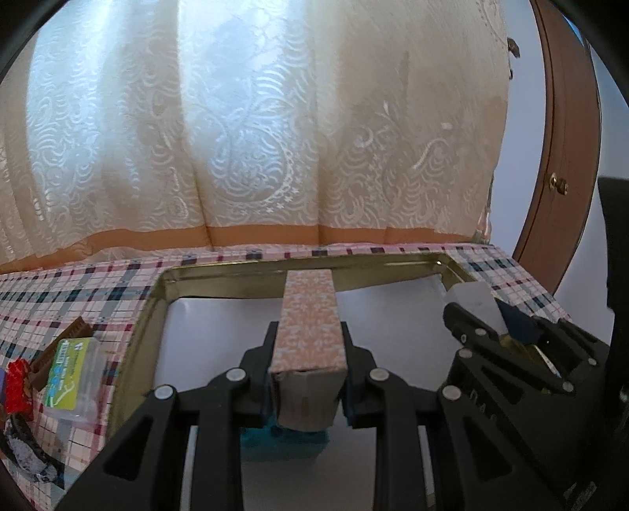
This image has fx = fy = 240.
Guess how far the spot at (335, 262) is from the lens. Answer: 0.219 meters
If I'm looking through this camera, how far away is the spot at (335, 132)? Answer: 0.250 meters
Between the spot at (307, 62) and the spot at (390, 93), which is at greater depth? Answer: the spot at (390, 93)
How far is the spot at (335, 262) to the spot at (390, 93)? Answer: 0.213 meters
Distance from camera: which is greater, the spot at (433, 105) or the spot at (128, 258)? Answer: the spot at (128, 258)
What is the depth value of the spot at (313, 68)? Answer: 0.190 meters
